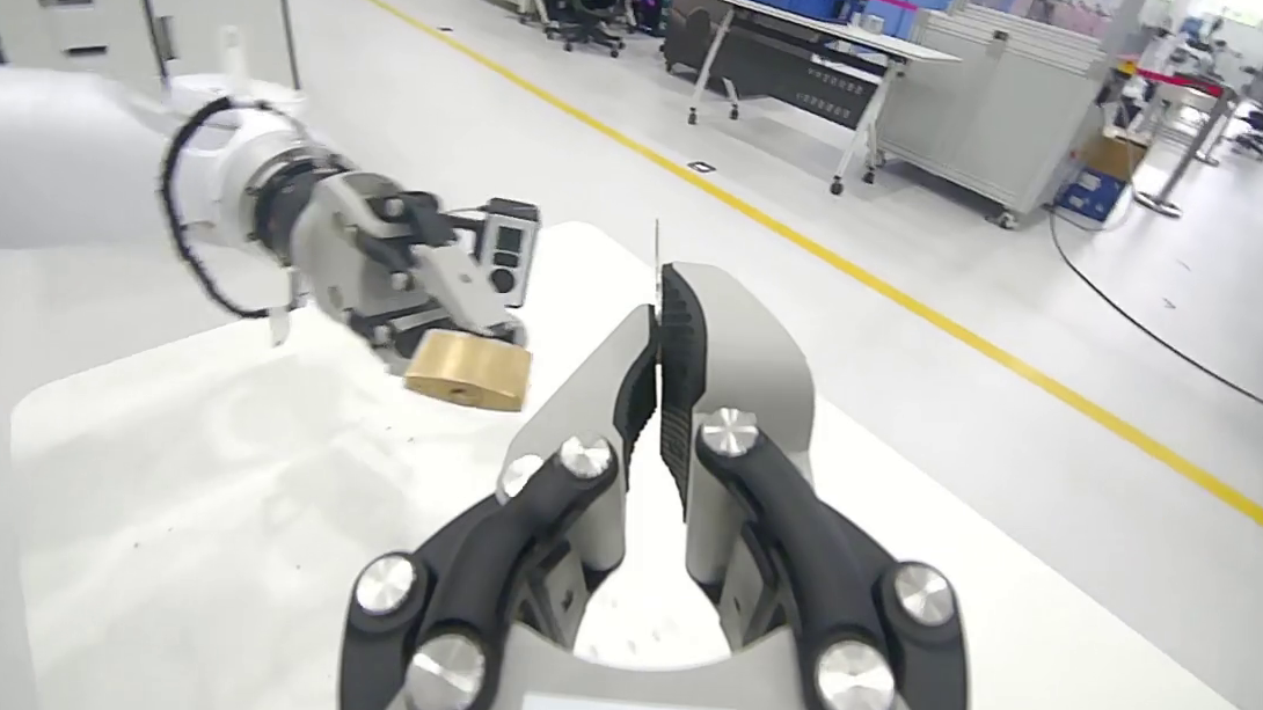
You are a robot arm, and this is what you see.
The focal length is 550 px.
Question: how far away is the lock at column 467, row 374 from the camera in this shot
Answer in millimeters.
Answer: Its depth is about 206 millimeters.

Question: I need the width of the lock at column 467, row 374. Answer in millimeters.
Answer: Approximately 27 millimeters.

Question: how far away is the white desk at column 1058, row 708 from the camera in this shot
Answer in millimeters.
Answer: That's 339 millimeters.

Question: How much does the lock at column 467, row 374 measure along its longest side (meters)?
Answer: 0.045 meters or so.

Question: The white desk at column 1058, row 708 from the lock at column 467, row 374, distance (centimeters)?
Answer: ~44.0 centimeters

